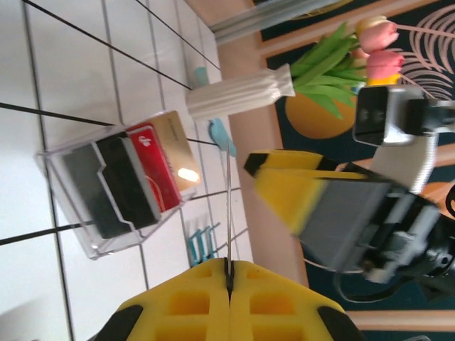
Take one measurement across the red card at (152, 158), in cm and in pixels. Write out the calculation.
Real size ≈ 9.0 cm
Edge pixels: (138, 125), (173, 207)
Size in the image = √((173 - 138)² + (207 - 125)²) = 89 px
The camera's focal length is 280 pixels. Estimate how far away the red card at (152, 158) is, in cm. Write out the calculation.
Distance from the camera = focal length · real size / size in the image = 280 · 9.0 / 89 = 28.3 cm
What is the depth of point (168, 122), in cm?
29.4
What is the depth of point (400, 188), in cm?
16.2
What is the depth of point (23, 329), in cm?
19.5
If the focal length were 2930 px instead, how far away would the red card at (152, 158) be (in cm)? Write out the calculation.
Distance from the camera = focal length · real size / size in the image = 2930 · 9.0 / 89 = 296.3 cm
